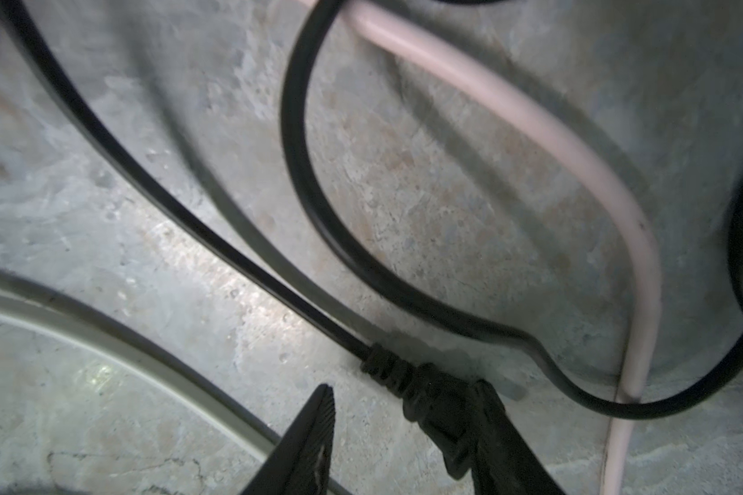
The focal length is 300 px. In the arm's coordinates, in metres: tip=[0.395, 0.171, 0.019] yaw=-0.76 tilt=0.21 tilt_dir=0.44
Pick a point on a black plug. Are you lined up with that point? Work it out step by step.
Black plug: pixel (437, 401)
Going straight down, the gripper lands at: (392, 388)
Gap right in the image: about 0.015 m
Gap up in the image: about -0.002 m
Image right, in the arm's axes = (cos(yaw), sin(yaw)) = (cos(-0.76), sin(-0.76)) = (0.725, -0.689)
Image up, in the arm's axes = (-sin(yaw), cos(yaw)) = (0.689, 0.725)
Move = gap right * image right + gap up * image up = 0.015 * (0.725, -0.689) + (-0.002) * (0.689, 0.725) = (0.009, -0.012) m
Target = tip + move = (0.395, 0.171) + (0.009, -0.012) = (0.404, 0.159) m
Distance to move = sqrt(0.009^2 + (-0.012)^2) = 0.015 m
Lined up (within 0.02 m)? 0.015 < 0.02, so yes
